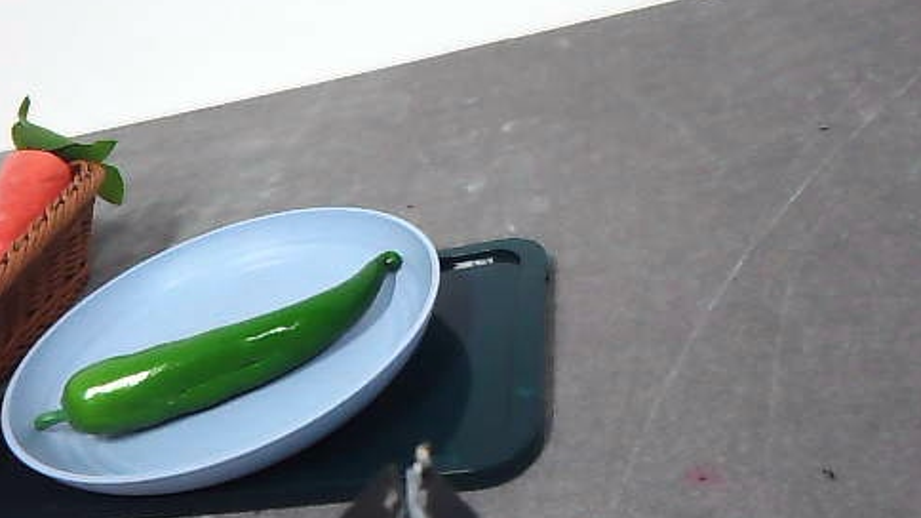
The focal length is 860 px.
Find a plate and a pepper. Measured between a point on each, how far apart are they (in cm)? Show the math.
Plate: at (242, 269), depth ≈ 44.6 cm
Pepper: at (122, 393), depth ≈ 34.7 cm
Offset in the image plane ≈ 6.3 cm
Depth offset = 44.6 - 34.7 = 9.9 cm
Total distance = sqrt(offset in the image plane^2 + depth offset^2) = sqrt(6.3^2 + 9.9^2) = 11.7 cm
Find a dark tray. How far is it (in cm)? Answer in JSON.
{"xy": [470, 393], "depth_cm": 33.3}
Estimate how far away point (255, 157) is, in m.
0.631
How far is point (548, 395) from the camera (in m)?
0.327
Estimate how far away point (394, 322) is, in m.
0.374
